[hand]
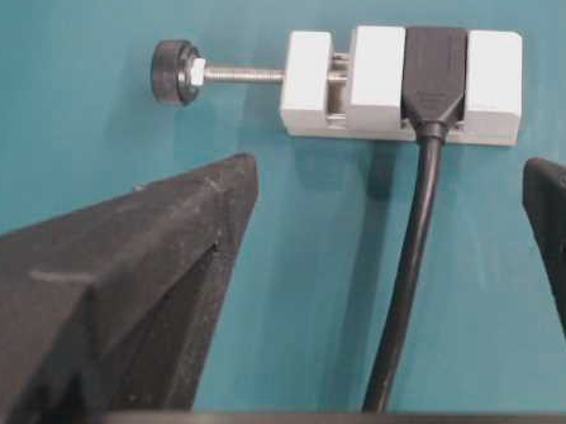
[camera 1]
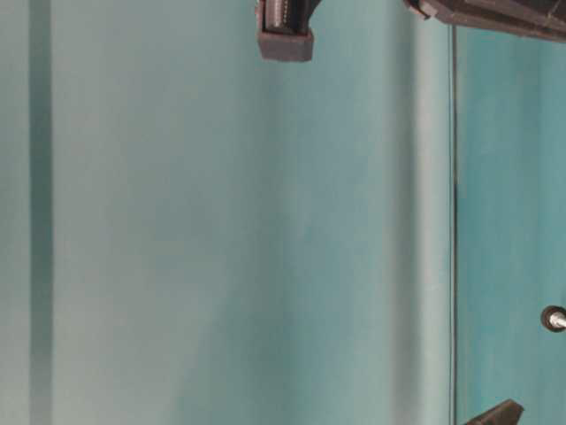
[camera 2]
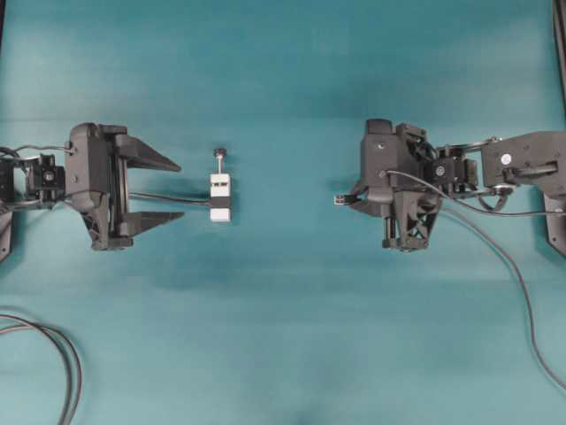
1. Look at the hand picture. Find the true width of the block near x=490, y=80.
1.5 cm
